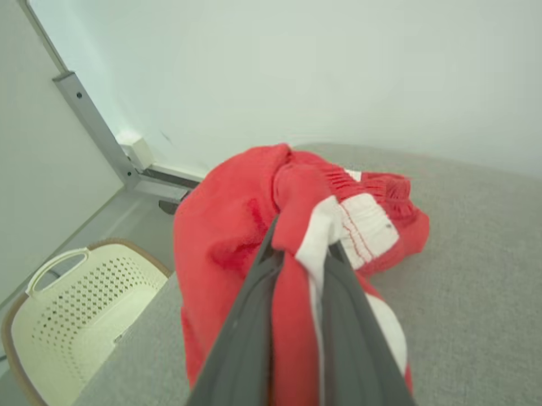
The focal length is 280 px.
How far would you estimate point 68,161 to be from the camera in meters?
0.66

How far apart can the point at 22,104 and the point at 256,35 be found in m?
0.48

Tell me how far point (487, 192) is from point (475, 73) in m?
0.16

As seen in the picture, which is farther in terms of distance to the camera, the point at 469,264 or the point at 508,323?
the point at 469,264

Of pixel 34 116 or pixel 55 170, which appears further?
pixel 55 170

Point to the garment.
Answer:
(228, 225)

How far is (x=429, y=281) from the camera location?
21.2cm

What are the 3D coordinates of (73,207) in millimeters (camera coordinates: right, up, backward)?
(-475, -12, -688)

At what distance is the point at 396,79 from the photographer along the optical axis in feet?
1.24

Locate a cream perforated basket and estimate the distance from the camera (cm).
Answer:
[76, 316], 56.5 cm

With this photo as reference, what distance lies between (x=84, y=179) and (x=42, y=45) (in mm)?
288

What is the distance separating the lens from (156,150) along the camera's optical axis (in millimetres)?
717

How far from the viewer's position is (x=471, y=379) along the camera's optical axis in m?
0.16

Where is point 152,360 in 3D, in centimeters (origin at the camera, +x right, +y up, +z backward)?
(-9.1, -12.1, -21.0)

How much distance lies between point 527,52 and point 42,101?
2.723 feet

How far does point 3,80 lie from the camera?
52.7 cm

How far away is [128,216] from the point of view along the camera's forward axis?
0.81m

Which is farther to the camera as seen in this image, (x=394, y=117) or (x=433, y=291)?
(x=394, y=117)

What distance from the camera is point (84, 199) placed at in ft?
2.33
